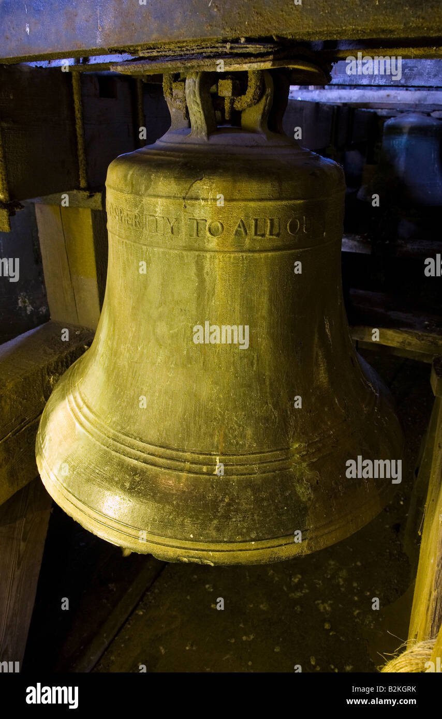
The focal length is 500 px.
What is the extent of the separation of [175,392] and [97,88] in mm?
1296

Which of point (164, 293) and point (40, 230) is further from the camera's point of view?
point (40, 230)

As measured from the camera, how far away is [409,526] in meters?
2.93

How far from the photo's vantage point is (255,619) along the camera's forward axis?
280 centimetres

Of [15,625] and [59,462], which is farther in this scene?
[15,625]

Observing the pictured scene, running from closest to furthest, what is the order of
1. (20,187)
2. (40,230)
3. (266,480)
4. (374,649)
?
(266,480), (20,187), (40,230), (374,649)

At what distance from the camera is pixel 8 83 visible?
1379 millimetres

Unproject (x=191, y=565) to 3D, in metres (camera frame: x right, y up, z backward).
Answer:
(-0.19, -1.28, -3.12)

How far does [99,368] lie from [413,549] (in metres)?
2.42

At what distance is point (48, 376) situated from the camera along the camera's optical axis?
6.53ft

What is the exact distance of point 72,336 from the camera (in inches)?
84.8

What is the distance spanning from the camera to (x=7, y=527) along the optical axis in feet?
7.18

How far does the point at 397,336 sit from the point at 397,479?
113 cm

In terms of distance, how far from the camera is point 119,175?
1015 millimetres

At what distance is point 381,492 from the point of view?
1.06 metres

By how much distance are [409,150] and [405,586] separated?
2592 millimetres

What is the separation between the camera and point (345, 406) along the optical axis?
1111 mm

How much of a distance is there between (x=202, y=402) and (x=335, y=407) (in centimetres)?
30

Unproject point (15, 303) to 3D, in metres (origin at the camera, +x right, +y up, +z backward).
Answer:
(-1.73, 0.47, -4.23)

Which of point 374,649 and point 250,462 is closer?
point 250,462

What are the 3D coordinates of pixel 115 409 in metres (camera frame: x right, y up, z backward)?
(-0.23, -0.11, -1.10)

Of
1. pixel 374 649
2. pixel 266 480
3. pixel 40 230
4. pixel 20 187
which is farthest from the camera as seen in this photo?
pixel 374 649

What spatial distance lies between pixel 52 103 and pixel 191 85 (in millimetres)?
844
